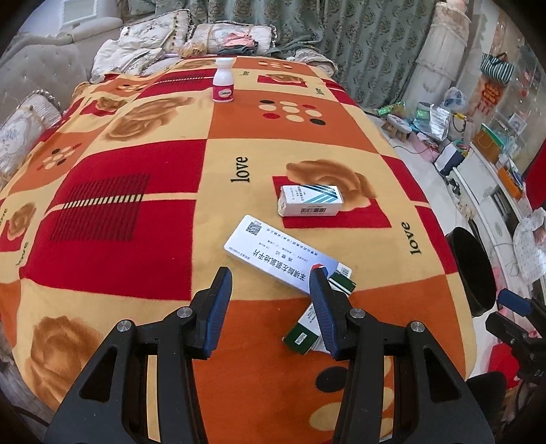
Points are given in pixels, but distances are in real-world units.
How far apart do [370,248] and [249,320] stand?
16.6 cm

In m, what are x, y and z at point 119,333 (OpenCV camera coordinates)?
(-0.058, 0.043, 0.057)

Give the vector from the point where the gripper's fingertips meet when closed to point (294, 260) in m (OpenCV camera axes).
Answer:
(0.023, 0.000, 0.064)

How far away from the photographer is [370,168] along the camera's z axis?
1.096ft

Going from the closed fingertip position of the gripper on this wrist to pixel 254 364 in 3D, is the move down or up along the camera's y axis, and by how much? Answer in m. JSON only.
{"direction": "down", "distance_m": 0.086}

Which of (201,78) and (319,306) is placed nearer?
(319,306)

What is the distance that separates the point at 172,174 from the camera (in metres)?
0.26

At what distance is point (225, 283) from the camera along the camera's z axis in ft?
0.35

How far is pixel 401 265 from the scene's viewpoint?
0.749 feet

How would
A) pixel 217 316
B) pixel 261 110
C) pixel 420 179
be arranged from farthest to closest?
pixel 420 179 > pixel 261 110 > pixel 217 316

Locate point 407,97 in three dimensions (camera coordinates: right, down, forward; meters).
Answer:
(1.467, -1.340, 1.587)

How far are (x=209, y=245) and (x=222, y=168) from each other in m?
0.12

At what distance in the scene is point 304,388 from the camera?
14.0 centimetres

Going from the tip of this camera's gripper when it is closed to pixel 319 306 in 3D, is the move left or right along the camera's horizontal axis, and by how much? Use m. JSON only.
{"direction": "right", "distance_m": 0.024}

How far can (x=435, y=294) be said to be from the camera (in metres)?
0.21

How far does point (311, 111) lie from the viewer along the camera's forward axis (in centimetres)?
43.1

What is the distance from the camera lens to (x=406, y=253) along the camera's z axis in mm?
241

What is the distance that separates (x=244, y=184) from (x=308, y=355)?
21.2 cm

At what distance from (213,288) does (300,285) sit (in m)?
0.10

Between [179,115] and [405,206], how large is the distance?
0.45 m

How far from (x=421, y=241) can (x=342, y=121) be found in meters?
0.32

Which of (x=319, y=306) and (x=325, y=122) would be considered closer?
(x=319, y=306)

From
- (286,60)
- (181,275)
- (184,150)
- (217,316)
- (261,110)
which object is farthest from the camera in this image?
(286,60)

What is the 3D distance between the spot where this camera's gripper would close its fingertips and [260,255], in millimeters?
64

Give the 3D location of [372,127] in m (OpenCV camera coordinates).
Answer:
(0.261, -0.243, 0.451)

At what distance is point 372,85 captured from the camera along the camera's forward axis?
5.526 feet

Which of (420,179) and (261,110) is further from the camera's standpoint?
(420,179)
